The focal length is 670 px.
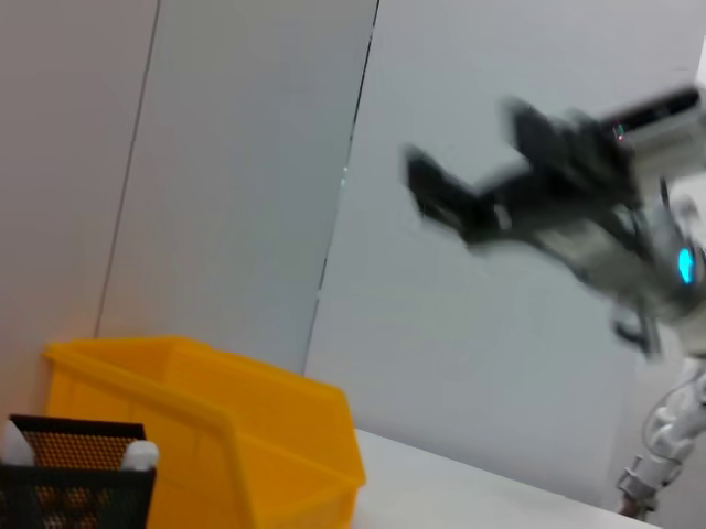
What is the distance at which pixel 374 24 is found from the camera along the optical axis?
2.968 feet

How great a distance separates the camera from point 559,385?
82.1 cm

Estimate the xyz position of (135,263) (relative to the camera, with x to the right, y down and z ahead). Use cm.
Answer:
(-18.0, -0.3, 57.6)

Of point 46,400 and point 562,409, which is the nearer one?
point 46,400

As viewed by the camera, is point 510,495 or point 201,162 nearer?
point 201,162

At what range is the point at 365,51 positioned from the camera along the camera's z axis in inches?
35.47

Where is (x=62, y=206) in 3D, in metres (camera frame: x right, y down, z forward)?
(-0.206, -0.045, 0.493)

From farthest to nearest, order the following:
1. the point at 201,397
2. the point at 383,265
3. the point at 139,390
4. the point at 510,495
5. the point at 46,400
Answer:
1. the point at 383,265
2. the point at 510,495
3. the point at 201,397
4. the point at 46,400
5. the point at 139,390

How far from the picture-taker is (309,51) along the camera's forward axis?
767mm

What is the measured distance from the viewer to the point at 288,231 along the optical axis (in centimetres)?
81.0

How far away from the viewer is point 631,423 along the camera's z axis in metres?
2.469

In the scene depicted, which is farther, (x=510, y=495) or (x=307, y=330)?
(x=307, y=330)

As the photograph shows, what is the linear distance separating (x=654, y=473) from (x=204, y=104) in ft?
5.892

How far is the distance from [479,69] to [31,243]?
592mm

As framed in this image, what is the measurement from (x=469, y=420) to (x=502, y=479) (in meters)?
0.089

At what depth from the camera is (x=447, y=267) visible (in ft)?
2.845

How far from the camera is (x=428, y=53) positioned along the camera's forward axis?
34.60 inches

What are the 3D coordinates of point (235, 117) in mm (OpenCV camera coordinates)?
(-108, -148, 663)

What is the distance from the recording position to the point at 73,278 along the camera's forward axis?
51.7cm

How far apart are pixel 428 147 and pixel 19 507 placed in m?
0.679

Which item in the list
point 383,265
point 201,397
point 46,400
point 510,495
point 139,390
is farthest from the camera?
point 383,265

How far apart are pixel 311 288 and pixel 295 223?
4.72 inches

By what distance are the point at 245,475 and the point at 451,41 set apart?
0.651 m
